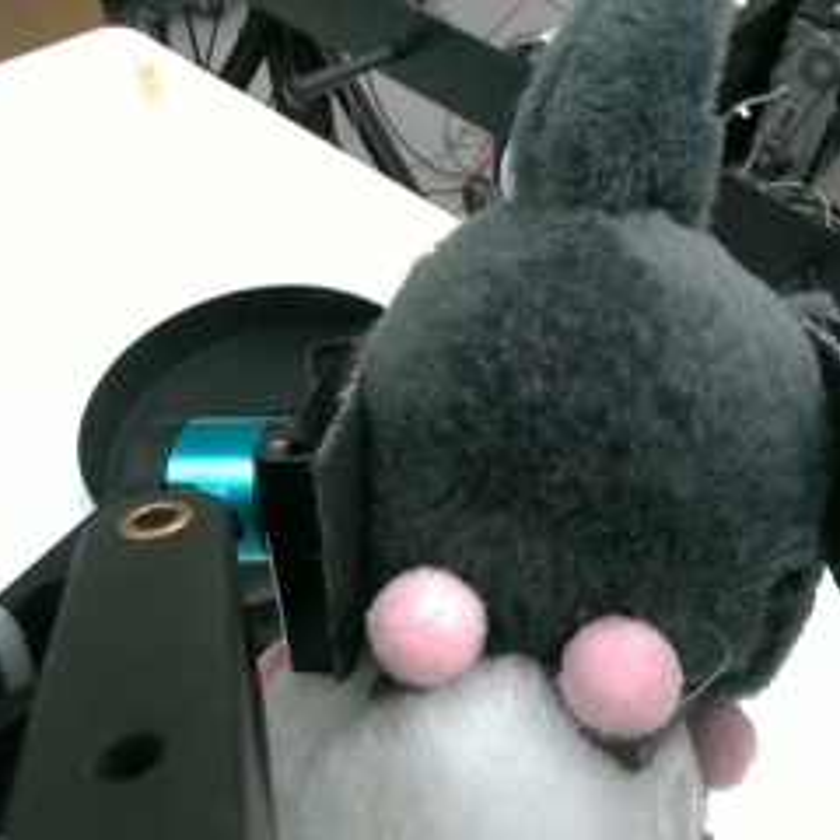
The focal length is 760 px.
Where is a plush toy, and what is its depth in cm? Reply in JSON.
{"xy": [589, 393], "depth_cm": 7.8}
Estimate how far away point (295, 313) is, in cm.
37.5
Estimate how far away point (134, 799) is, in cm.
4.5
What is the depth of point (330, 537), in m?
0.08
